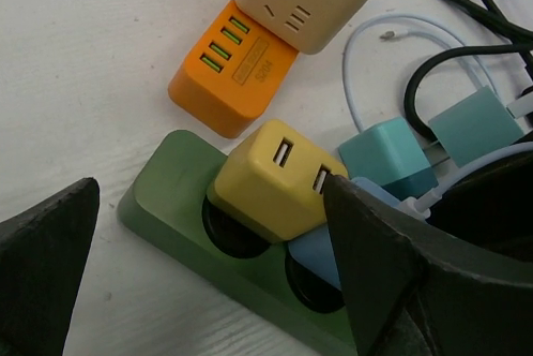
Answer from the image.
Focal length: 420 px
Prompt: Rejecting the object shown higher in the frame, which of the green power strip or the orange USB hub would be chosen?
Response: The green power strip

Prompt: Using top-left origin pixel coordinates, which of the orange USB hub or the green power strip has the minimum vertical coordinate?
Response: The orange USB hub

